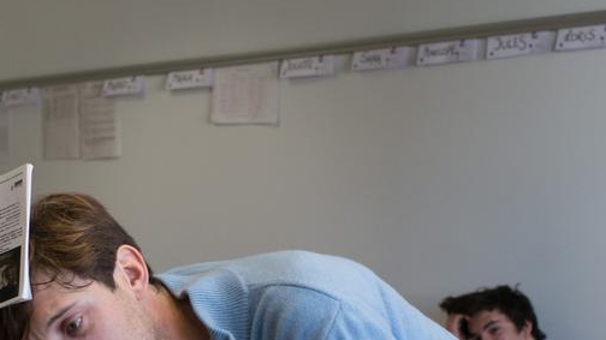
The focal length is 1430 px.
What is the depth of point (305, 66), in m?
4.820
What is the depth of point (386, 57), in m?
4.609
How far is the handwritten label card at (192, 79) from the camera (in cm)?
521.1
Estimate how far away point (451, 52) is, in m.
4.438
